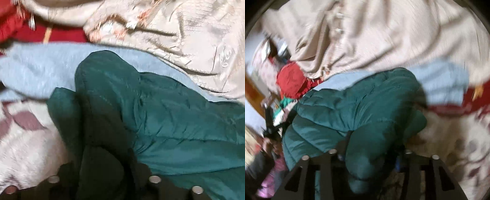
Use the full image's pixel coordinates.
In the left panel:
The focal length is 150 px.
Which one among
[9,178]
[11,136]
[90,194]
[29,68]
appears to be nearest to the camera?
[90,194]

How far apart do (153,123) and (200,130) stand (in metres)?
0.062

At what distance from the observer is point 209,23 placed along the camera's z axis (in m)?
0.374

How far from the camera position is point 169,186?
0.069 meters

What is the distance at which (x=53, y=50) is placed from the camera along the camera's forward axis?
223 mm

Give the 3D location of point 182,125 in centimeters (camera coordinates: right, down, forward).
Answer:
(6.7, 2.6, 15.0)

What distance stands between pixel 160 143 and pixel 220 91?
16.56 inches

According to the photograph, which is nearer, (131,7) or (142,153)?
(142,153)

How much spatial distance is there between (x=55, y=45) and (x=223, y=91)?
52.3 cm

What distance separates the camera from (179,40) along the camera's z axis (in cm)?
36.3

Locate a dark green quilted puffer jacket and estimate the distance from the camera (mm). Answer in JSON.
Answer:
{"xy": [187, 129], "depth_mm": 150}

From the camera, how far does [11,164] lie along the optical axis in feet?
0.376

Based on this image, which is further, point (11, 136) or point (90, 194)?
point (11, 136)

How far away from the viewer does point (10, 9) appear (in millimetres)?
214

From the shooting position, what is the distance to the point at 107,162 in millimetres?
94

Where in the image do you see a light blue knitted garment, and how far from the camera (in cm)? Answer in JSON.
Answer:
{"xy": [39, 69], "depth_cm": 17.0}

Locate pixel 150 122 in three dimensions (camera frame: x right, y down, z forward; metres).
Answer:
(0.030, 0.022, 0.148)

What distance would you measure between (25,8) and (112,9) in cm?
20.6

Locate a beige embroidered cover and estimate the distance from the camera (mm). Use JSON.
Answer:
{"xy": [199, 22], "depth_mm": 370}

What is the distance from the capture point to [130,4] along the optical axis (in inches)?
12.22
